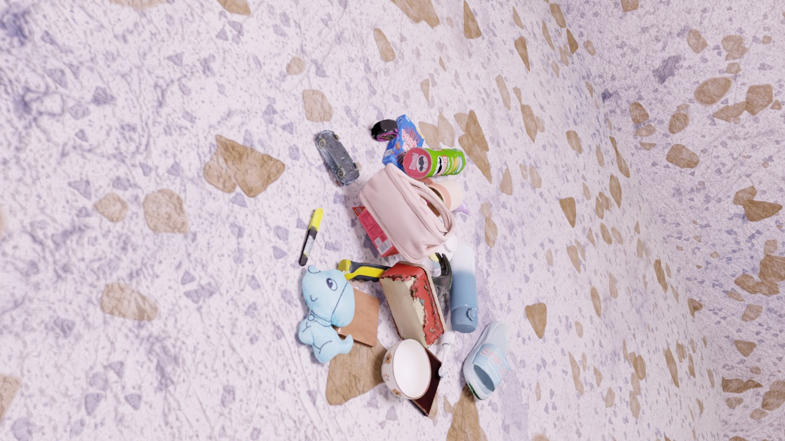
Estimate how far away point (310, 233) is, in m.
1.037
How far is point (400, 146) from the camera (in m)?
1.323
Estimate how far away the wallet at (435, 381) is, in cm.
118.0
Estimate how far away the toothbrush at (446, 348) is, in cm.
126.3
